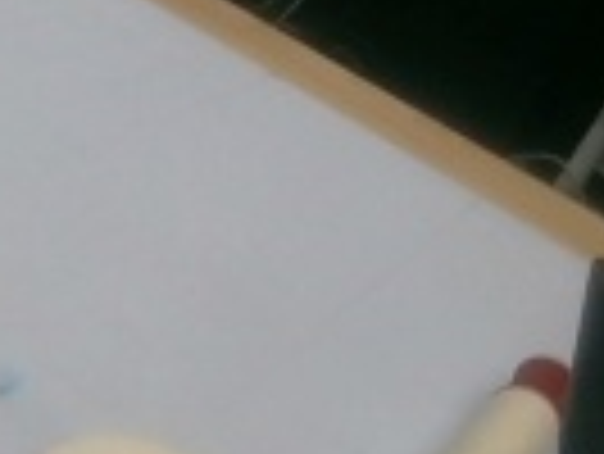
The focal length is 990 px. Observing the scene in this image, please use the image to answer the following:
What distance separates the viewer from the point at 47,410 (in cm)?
26.7

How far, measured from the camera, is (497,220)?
1.537ft

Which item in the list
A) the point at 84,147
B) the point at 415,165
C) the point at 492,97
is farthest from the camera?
the point at 492,97

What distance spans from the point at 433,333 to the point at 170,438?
0.424 ft

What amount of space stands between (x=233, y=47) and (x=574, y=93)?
1.324 m

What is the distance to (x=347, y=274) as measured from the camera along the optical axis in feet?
1.262

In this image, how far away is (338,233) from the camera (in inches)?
16.02

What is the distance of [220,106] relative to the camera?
459 millimetres

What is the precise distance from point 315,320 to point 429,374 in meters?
0.043

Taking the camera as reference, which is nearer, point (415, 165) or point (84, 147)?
point (84, 147)

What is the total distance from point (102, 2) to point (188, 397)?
283 mm

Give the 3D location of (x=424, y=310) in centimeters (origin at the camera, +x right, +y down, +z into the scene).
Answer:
(4.4, 3.2, 38.3)

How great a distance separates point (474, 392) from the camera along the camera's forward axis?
354 mm

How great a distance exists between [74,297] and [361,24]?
1882 mm

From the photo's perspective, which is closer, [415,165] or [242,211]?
[242,211]

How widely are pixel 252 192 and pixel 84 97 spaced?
0.086 meters

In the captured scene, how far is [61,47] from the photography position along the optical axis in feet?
1.486

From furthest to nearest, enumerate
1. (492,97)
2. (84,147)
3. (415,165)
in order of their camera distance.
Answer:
(492,97) > (415,165) > (84,147)

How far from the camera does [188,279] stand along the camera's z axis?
1.129ft

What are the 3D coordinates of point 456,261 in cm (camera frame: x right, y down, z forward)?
(6.2, 1.5, 42.4)

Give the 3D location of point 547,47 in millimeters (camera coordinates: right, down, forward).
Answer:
(411, -306, 1815)

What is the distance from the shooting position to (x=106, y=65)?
45.2cm

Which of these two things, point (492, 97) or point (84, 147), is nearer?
point (84, 147)
